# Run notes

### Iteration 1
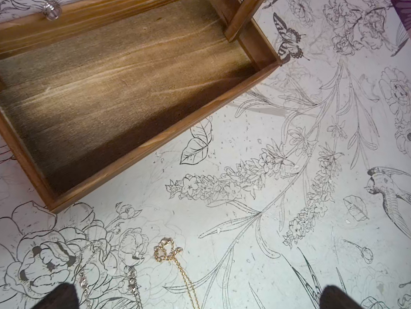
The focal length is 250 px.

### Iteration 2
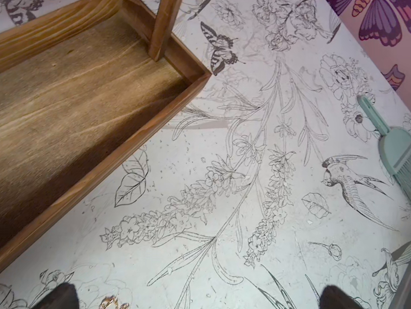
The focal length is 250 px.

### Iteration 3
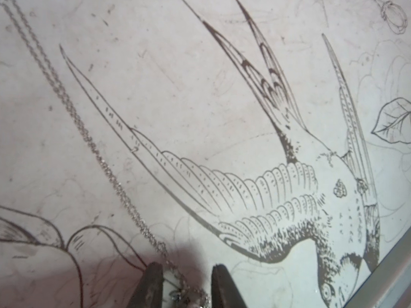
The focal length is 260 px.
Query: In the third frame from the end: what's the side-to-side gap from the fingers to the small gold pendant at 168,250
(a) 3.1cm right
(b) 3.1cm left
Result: b
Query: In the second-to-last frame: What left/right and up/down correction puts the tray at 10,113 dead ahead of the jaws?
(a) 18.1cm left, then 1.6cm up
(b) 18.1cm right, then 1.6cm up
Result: a
